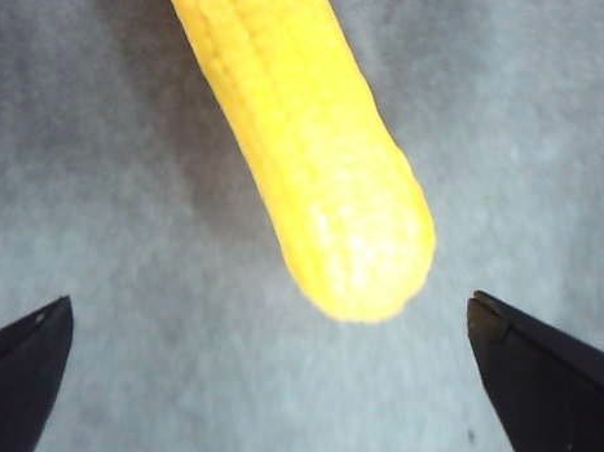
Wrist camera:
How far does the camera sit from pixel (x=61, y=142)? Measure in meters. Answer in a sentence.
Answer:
Looking through the camera, pixel (x=61, y=142) is about 0.18 meters away.
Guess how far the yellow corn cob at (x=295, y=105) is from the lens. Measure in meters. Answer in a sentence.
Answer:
From where the picture was taken, the yellow corn cob at (x=295, y=105) is about 0.15 meters away.
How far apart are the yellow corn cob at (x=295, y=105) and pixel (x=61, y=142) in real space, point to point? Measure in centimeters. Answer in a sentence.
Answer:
Measured in 3D, the distance from the yellow corn cob at (x=295, y=105) to pixel (x=61, y=142) is 8 centimeters.
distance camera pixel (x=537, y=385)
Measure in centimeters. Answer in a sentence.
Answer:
From the lens, pixel (x=537, y=385) is about 11 centimeters away.
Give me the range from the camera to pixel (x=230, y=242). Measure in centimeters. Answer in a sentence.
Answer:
Seen from the camera, pixel (x=230, y=242) lies at a depth of 20 centimeters.
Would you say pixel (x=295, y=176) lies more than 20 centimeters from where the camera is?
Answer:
no
